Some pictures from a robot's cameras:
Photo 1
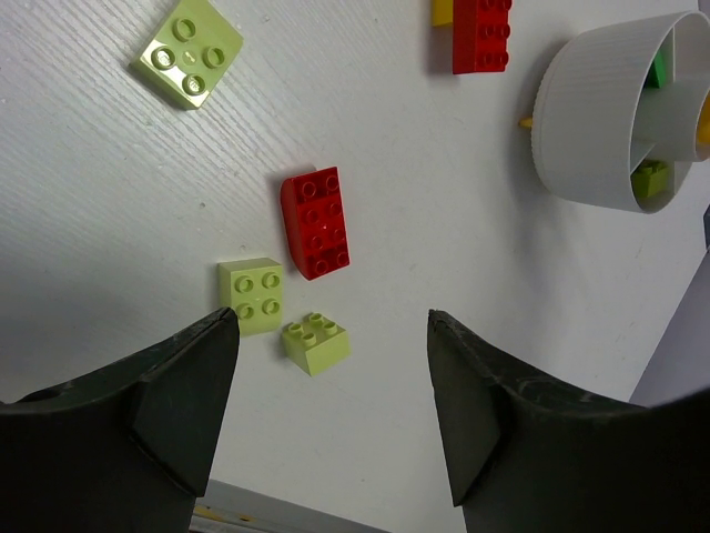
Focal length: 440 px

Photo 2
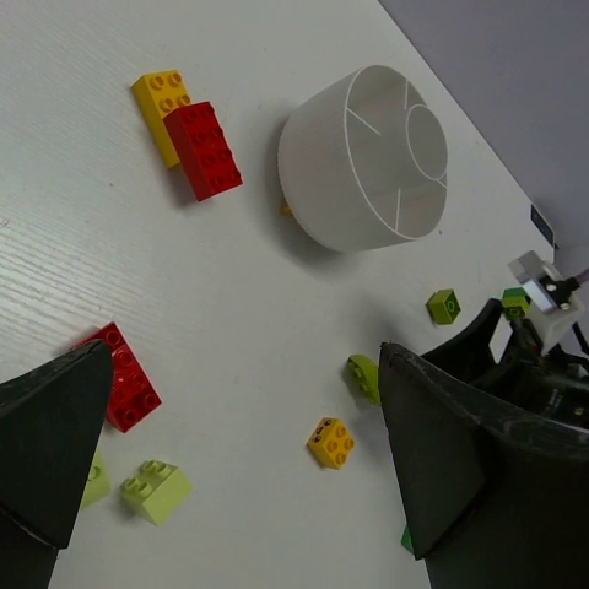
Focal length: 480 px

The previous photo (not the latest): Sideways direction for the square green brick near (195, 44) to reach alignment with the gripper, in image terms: right.
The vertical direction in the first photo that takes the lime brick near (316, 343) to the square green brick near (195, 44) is up.
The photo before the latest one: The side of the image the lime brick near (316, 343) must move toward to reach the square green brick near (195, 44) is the left.
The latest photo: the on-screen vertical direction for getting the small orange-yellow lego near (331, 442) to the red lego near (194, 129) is up
